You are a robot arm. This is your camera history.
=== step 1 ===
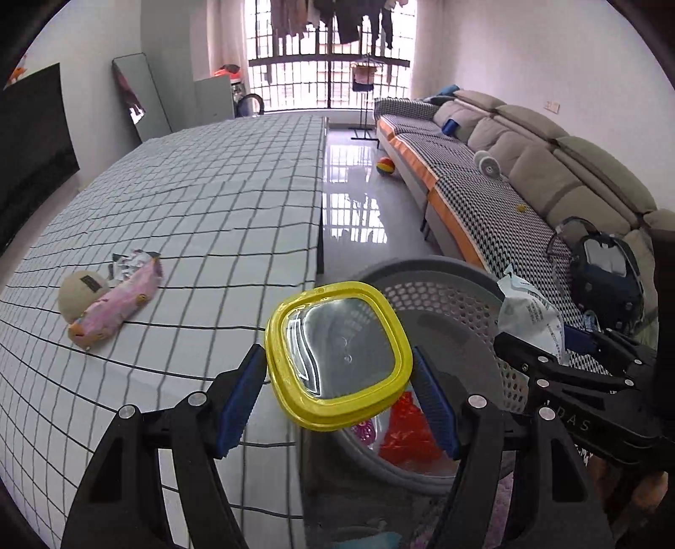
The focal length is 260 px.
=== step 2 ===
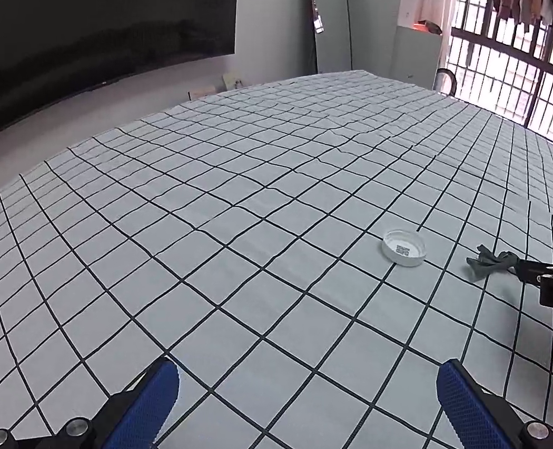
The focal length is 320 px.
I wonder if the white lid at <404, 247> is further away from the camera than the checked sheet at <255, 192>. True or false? false
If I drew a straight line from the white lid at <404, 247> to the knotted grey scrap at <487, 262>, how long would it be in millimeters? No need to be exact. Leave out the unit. 79
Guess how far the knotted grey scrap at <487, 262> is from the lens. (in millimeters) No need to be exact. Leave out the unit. 236
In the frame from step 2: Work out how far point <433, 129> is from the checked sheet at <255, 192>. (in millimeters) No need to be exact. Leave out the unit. 422
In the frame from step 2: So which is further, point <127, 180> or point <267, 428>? point <127, 180>
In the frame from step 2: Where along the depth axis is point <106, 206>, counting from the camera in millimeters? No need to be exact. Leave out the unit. 314
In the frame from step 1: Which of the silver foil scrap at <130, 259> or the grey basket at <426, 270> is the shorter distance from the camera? silver foil scrap
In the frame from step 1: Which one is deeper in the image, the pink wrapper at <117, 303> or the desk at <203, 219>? desk
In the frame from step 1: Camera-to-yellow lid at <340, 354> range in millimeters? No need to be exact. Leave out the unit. 109
